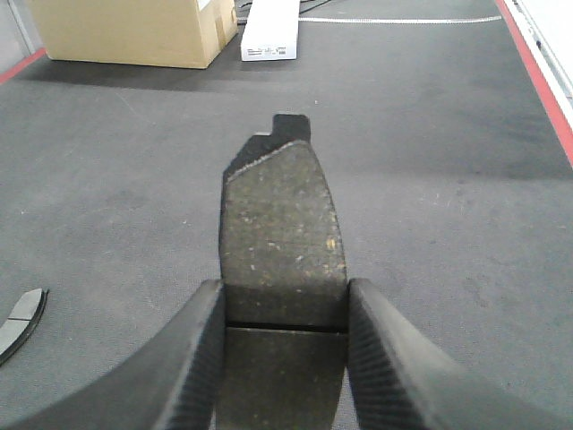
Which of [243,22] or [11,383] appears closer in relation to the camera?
[11,383]

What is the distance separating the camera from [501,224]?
64.0cm

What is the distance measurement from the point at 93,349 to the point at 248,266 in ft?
1.593

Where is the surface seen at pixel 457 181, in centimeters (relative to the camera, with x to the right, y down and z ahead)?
(27.5, -3.0, 72.0)

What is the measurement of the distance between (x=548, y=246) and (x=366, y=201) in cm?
25.3

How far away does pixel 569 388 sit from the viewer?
1.500 ft

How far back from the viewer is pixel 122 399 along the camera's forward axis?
6.9 cm

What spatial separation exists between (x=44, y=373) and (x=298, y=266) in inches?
20.01

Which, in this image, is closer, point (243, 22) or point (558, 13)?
point (558, 13)

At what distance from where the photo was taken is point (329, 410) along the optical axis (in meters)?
0.123

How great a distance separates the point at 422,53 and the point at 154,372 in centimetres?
114.0

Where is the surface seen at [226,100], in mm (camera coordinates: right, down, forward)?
(-133, -218, 974)

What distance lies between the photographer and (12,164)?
0.838 m

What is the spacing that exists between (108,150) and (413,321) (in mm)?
636

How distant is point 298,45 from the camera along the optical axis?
118.0cm

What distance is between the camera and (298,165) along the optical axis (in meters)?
0.130

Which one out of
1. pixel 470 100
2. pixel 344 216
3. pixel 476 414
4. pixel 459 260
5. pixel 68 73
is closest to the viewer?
pixel 476 414

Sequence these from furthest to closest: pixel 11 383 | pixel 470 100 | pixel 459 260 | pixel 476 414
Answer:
1. pixel 470 100
2. pixel 459 260
3. pixel 11 383
4. pixel 476 414

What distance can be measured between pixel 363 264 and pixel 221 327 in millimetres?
503

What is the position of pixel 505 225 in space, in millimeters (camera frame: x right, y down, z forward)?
(312, 36, 638)

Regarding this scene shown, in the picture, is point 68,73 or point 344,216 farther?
point 68,73

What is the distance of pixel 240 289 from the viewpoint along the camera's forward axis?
119mm

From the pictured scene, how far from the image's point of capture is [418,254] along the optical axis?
60.7 centimetres
